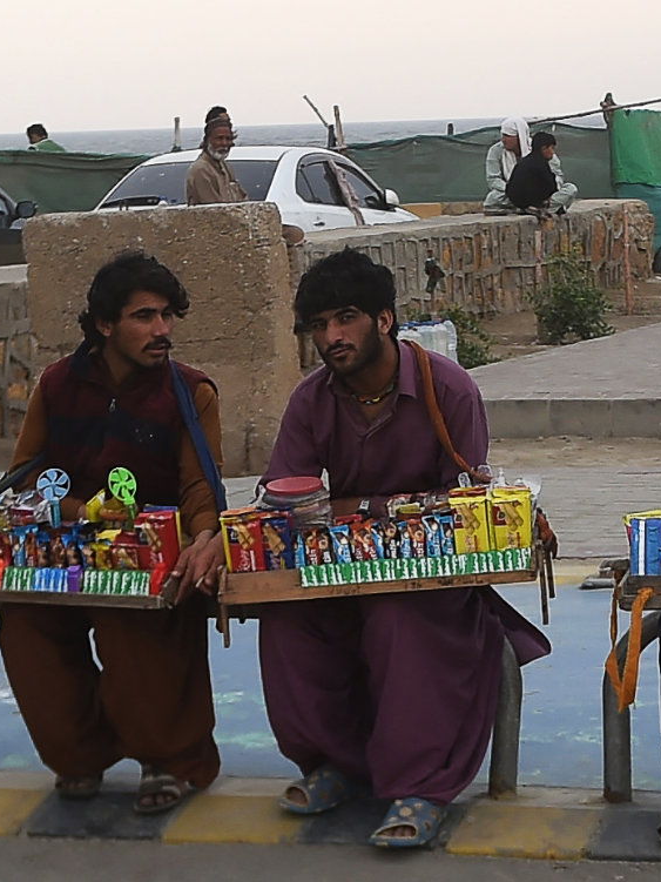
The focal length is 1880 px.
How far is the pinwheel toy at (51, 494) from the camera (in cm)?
444.5
